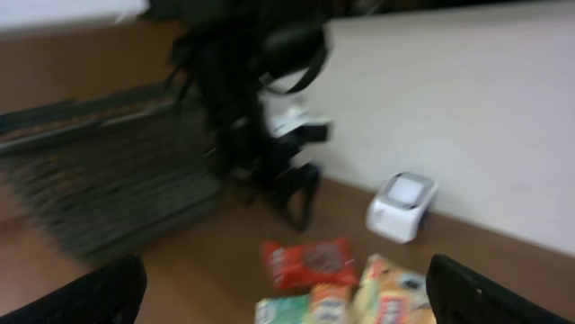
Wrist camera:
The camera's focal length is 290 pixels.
camera-to-pixel (19,258) distance: 61.1 cm.
pixel of the white scanner: (402,206)
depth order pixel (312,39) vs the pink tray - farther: Pink tray not found.
